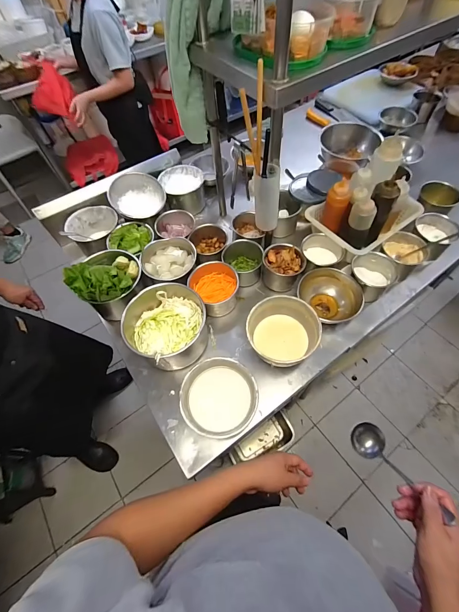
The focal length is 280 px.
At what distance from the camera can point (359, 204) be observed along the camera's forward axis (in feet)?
2.40

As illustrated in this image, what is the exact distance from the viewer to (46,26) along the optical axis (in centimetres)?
187.0

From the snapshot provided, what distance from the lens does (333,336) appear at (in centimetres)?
76.5

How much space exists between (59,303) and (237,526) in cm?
209.3

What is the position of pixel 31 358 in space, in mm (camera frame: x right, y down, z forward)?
(-542, 143, 792)

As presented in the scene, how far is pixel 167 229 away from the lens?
941 millimetres

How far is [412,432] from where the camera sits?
1429 mm

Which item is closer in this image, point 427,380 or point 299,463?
point 299,463

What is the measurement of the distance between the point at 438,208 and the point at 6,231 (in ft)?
9.08

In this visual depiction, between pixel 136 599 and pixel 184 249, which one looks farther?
pixel 184 249

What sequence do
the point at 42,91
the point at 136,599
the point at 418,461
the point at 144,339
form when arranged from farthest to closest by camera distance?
the point at 42,91 → the point at 418,461 → the point at 144,339 → the point at 136,599

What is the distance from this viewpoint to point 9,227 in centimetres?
223.4

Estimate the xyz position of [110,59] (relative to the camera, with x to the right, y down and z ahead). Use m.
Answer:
(-0.587, -1.216, 1.374)

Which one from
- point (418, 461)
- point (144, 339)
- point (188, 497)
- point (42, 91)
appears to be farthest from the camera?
point (42, 91)

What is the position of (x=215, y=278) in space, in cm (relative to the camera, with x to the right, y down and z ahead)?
(-3.9, -8.2, 82.0)

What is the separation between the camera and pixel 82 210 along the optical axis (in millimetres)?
898

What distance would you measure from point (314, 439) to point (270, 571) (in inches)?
51.71

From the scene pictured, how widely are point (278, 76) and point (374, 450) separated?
0.70 metres

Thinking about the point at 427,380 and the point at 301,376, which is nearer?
the point at 301,376

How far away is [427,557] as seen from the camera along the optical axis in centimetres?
39.4

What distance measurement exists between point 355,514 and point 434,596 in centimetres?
112.3

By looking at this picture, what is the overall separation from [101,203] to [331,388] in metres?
1.41

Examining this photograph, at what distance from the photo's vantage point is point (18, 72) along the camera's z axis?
1.66 metres
